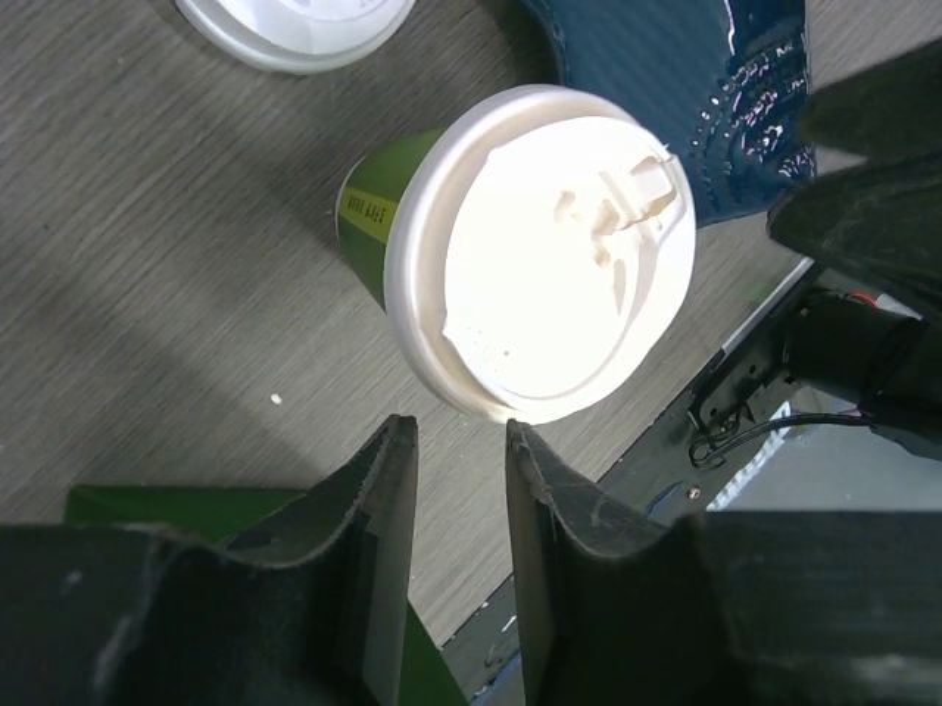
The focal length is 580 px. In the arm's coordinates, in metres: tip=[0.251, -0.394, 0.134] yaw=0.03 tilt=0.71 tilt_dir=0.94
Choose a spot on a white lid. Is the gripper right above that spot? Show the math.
White lid: pixel (570, 264)
Where the gripper would land: (333, 318)
Gap right in the picture ≈ 0.028 m
Gap up in the picture ≈ 0.040 m
Picture right, in the arm's axes = (cos(yaw), sin(yaw)) = (cos(0.03), sin(0.03)) = (1.000, 0.030)
Picture up, in the arm's axes = (-sin(yaw), cos(yaw)) = (-0.030, 1.000)
Move = gap right · picture right + gap up · picture up = 0.028 · (1.000, 0.030) + 0.040 · (-0.030, 1.000) = (0.027, 0.041) m
Goal = tip + move = (0.251, -0.394) + (0.027, 0.041) = (0.278, -0.353) m
Length of the move = √(0.027² + 0.041²) = 0.049 m
Lined up (within 0.02 m)? 0.049 ≥ 0.02, so no
